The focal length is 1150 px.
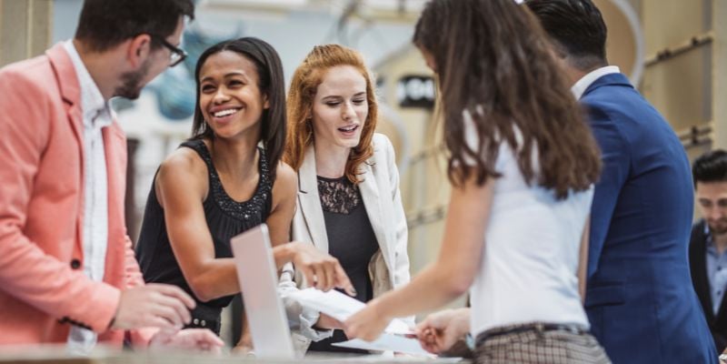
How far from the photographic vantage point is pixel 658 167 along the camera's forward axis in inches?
108

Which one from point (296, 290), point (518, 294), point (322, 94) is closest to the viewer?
point (518, 294)

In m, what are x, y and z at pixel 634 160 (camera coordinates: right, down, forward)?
(0.64, -0.05, 2.72)

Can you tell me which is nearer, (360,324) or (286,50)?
(360,324)

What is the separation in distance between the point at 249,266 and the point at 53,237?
15.3 inches

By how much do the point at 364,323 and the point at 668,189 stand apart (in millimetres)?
899

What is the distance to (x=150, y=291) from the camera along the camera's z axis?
2.23 meters

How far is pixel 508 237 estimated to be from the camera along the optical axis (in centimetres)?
208

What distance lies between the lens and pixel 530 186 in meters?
2.10

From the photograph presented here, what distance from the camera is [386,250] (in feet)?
11.5

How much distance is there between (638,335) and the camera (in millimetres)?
2715

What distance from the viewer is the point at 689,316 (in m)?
2.75

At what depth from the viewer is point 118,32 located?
2.31m

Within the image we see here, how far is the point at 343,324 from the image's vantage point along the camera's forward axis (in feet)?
8.21

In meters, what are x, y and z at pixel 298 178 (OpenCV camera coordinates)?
(-0.20, -0.01, 3.54)

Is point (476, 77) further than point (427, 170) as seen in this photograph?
No

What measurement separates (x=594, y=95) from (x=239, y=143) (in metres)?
0.92

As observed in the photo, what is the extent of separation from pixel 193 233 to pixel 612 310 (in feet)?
3.31

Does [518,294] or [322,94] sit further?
[322,94]

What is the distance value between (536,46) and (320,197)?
144cm

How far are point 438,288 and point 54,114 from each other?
2.66 ft

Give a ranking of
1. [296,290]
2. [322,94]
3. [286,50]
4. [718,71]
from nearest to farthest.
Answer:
[296,290]
[322,94]
[718,71]
[286,50]

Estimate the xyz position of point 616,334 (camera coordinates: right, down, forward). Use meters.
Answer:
(0.60, 0.36, 2.71)
